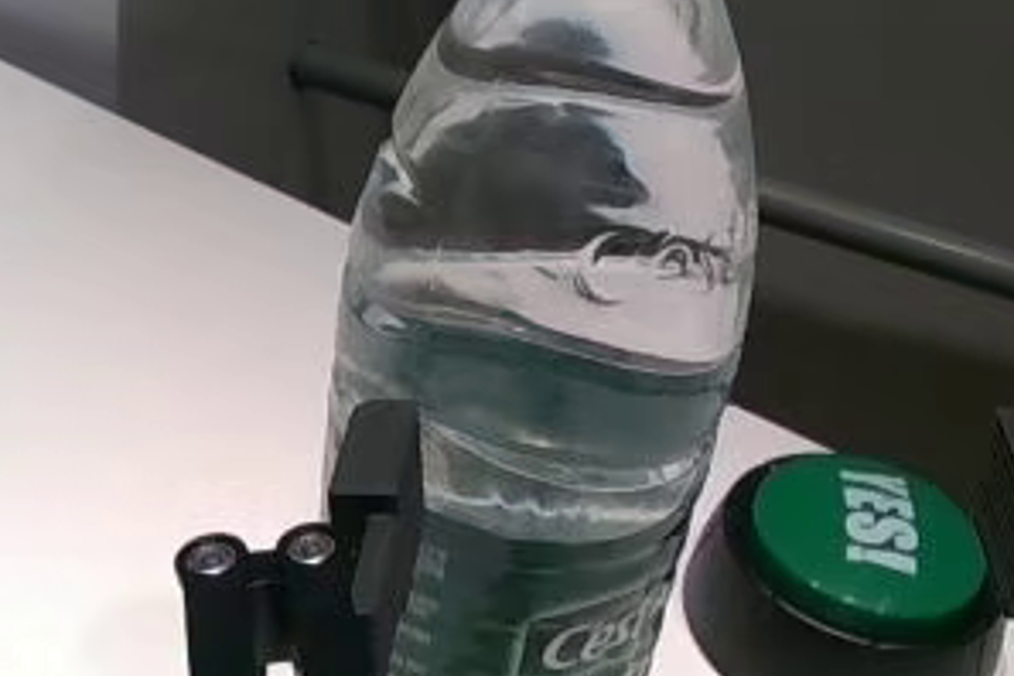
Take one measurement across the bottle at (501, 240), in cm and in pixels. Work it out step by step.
Actual size ≈ 5.7 cm
Edge pixels: (355, 214), (748, 286)
Size in pixels = √((748 - 355)² + (286 - 214)²) = 400 px
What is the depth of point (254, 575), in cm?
14.0
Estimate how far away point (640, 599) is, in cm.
21.4
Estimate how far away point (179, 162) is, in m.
0.521
